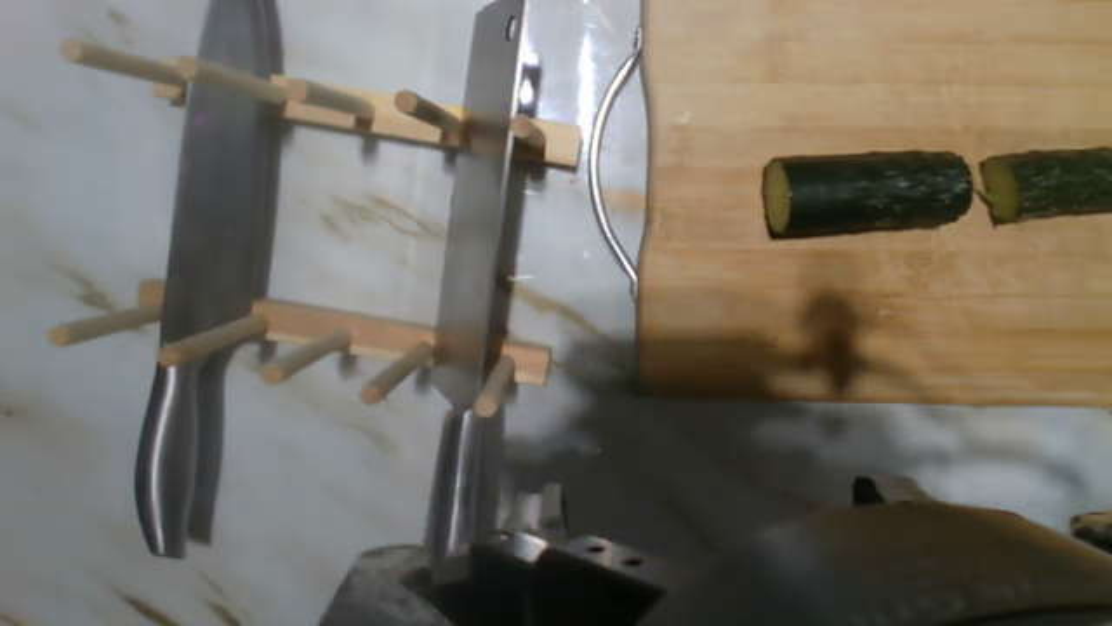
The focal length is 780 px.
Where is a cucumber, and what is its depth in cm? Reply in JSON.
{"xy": [843, 193], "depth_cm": 35.2}
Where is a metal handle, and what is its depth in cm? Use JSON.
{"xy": [628, 68], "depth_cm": 39.3}
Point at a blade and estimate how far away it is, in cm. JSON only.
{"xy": [218, 270], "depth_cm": 38.0}
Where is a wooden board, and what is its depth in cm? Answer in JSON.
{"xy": [956, 313], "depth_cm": 39.5}
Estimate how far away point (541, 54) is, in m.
0.398
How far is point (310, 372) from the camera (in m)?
0.422
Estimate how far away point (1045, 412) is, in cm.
41.6
